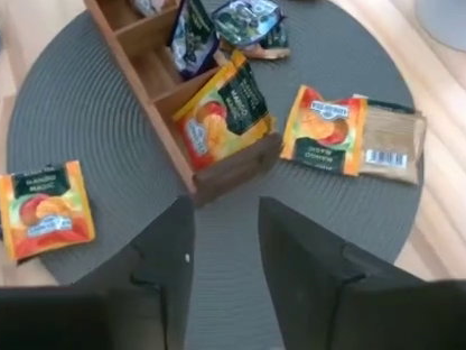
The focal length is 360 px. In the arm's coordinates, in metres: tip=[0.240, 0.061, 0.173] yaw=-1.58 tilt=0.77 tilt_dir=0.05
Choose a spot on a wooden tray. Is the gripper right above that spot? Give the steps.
Wooden tray: at (137, 35)
Going straight down, the gripper lands at: (223, 270)
Offset right in the image ≈ -0.071 m
Offset up in the image ≈ 0.197 m
Image right, in the arm's axes = (cos(yaw), sin(yaw)) = (cos(-1.58), sin(-1.58)) = (-0.009, -1.000)
Image up, in the arm's axes = (-sin(yaw), cos(yaw)) = (1.000, -0.009)
Move = offset right · image right + offset up · image up = -0.071 · (-0.009, -1.000) + 0.197 · (1.000, -0.009) = (0.198, 0.069) m
New position = tip + move = (0.240, 0.061) + (0.198, 0.069) = (0.438, 0.130) m
Distance to move = √(0.198² + 0.069²) = 0.210 m
Lined up (within 0.02 m)? 0.210 ≥ 0.02, so no
